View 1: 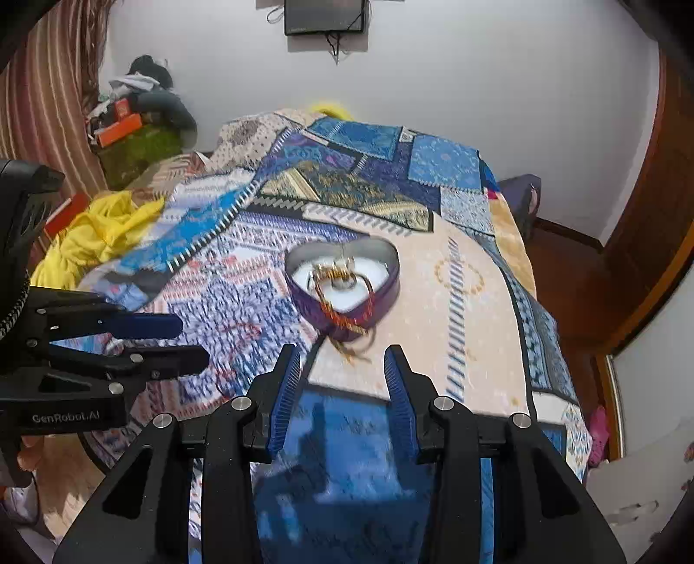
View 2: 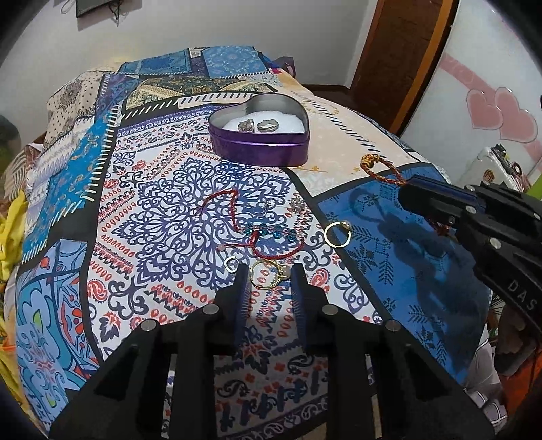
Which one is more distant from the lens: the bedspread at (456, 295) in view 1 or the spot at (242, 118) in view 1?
The spot at (242, 118) in view 1

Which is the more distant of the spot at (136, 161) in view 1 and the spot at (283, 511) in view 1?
The spot at (136, 161) in view 1

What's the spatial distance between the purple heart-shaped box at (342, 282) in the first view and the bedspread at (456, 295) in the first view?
About 0.104m

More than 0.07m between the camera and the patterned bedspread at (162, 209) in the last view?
Yes

